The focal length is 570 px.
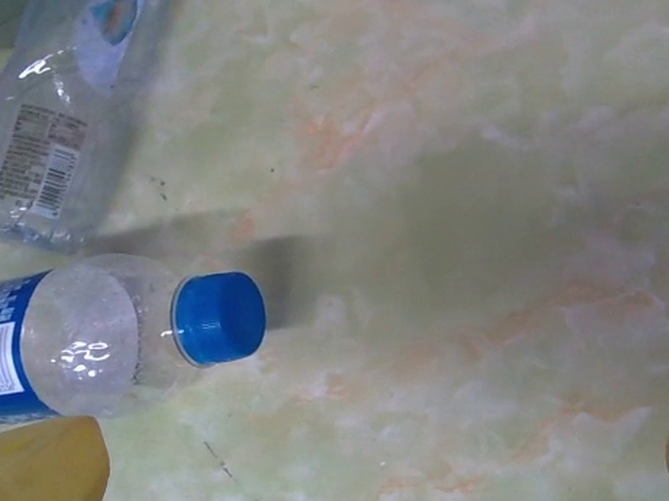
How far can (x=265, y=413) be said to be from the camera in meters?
0.21

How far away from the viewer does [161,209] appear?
263mm

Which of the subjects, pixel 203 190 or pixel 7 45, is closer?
pixel 203 190

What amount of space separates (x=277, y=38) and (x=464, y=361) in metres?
0.17

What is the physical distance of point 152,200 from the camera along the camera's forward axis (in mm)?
267

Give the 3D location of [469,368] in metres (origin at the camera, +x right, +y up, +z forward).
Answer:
(0.044, -0.038, 0.182)

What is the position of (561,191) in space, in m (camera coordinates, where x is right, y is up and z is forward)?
(0.075, 0.019, 0.181)

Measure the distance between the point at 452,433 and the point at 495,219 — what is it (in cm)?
7.2

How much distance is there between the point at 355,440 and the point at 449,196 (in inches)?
3.57

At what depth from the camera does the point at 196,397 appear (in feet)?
0.75

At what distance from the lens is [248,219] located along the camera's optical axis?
0.783 ft

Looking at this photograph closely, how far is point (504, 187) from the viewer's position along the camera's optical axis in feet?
0.62

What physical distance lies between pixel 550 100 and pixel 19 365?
203 mm

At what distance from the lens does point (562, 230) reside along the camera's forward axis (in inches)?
7.01

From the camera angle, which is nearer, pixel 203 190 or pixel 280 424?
pixel 280 424

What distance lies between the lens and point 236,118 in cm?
25.5

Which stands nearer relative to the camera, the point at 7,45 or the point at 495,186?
the point at 495,186
